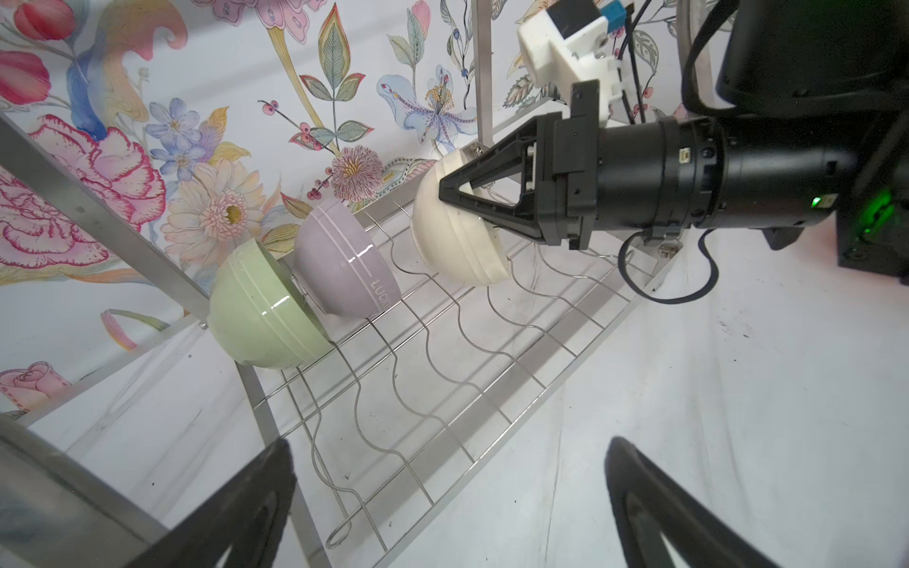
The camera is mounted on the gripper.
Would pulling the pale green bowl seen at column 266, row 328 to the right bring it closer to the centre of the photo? yes
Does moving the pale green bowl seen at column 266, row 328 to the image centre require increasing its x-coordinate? yes
